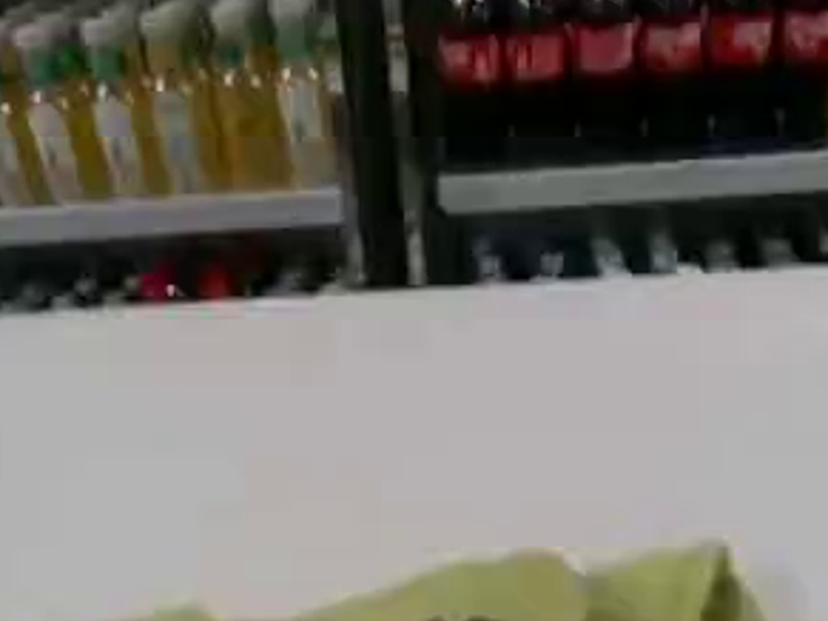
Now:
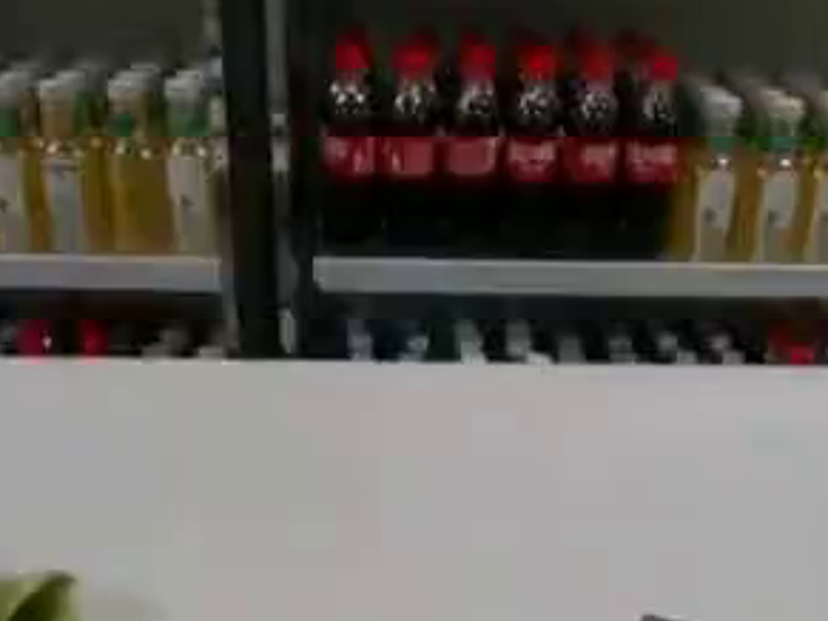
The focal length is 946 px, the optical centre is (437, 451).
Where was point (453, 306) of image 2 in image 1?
[591, 218]
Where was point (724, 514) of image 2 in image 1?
out of view
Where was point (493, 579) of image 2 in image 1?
[703, 538]
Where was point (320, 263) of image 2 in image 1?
[444, 183]
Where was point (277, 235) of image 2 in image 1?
[398, 156]
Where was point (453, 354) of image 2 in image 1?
[592, 272]
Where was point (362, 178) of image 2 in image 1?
[486, 85]
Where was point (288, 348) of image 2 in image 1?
[416, 277]
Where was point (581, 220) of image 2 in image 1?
[732, 110]
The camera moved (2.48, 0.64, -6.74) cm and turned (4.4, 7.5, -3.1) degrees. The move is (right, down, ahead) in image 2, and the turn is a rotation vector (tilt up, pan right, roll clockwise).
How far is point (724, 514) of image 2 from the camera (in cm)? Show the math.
In image 1: out of view, so can't triangulate
Estimated depth ≈ 48.6 cm
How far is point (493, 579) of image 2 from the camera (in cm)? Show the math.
In image 1: (703, 538)
Lens distortion: small
Corrected for the turn = (703, 538) rotated by (-4.4, -7.5, 3.1) degrees = (569, 619)
Disparity in x = 569 - 493 = 76 px
Pixels from centre = 569 - 437 = 132 px
Depth = (focal length * move right - pixels from centre * move ahead) / disparity = (946 * 2.48 - 132 * (-6.74)) / 76 = (2346.08 - (-889.68)) / 76 = 3235.76 / 76 = 42.6 cm
